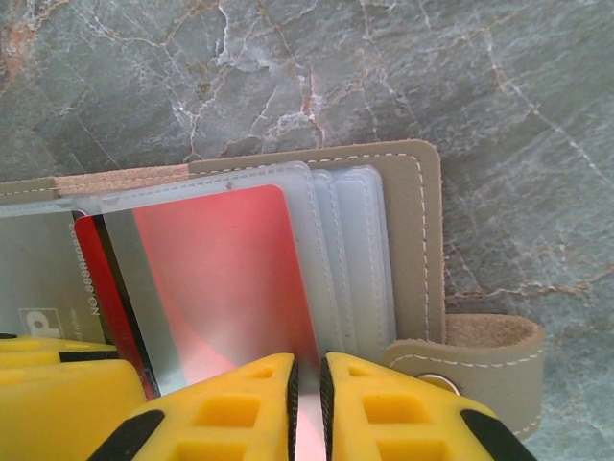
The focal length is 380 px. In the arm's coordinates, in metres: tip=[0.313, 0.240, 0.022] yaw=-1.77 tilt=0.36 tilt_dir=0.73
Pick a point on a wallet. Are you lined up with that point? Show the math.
Wallet: at (489, 354)
Going straight down, the gripper lands at: (312, 368)
Gap right in the picture ≈ 0.037 m
Gap up in the picture ≈ 0.018 m
Picture right, in the arm's axes = (cos(yaw), sin(yaw)) = (cos(-1.77), sin(-1.77)) = (-0.198, -0.980)
Picture up, in the arm's axes = (-sin(yaw), cos(yaw)) = (0.980, -0.198)
Move = gap right × picture right + gap up × picture up = 0.037 × (-0.198, -0.980) + 0.018 × (0.980, -0.198) = (0.010, -0.040) m
Target = tip + move = (0.313, 0.240) + (0.010, -0.040) = (0.323, 0.200) m
Length of the move = √(0.010² + (-0.040)²) = 0.041 m
Lined up (within 0.02 m)? 0.041 ≥ 0.02, so no
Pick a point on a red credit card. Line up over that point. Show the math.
Red credit card: at (197, 278)
Going straight down, the gripper lands at: (312, 368)
Gap right in the picture ≈ -0.027 m
Gap up in the picture ≈ 0.024 m
Picture right, in the arm's axes = (cos(yaw), sin(yaw)) = (cos(-1.77), sin(-1.77)) = (-0.198, -0.980)
Picture up, in the arm's axes = (-sin(yaw), cos(yaw)) = (0.980, -0.198)
Move = gap right × picture right + gap up × picture up = -0.027 × (-0.198, -0.980) + 0.024 × (0.980, -0.198) = (0.029, 0.022) m
Target = tip + move = (0.313, 0.240) + (0.029, 0.022) = (0.342, 0.262) m
Length of the move = √(0.029² + 0.022²) = 0.036 m
Lined up before moving (within 0.02 m)? 0.036 ≥ 0.02, so no
